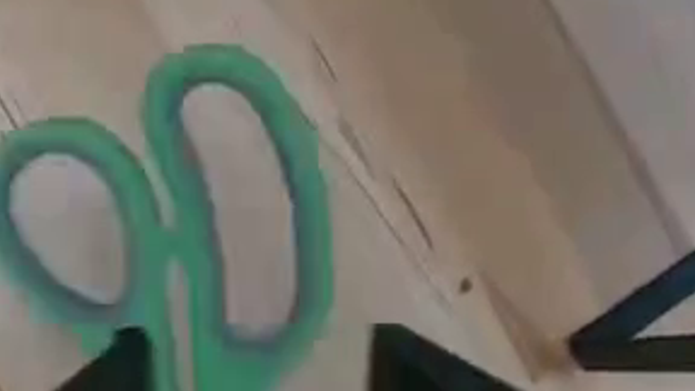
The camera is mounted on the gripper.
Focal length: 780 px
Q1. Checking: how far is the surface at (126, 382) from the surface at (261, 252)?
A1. 15.5 cm

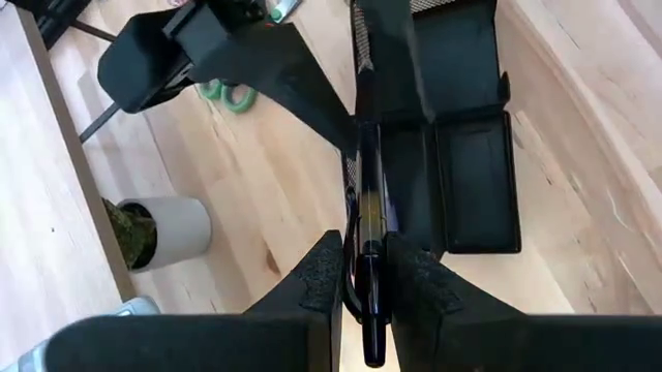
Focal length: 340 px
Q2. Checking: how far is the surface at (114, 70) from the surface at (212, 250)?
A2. 27.2 cm

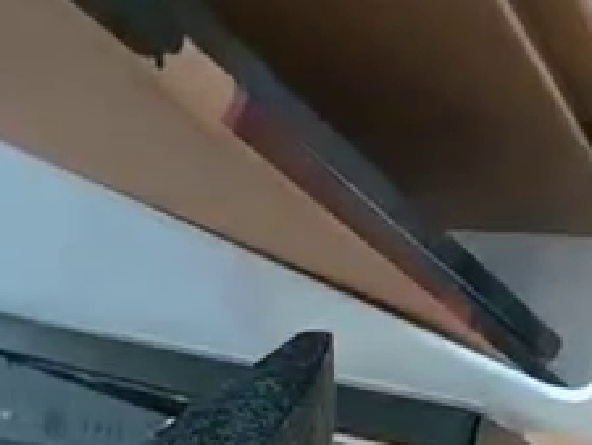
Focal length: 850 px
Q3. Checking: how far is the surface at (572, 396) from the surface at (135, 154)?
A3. 9.7 cm

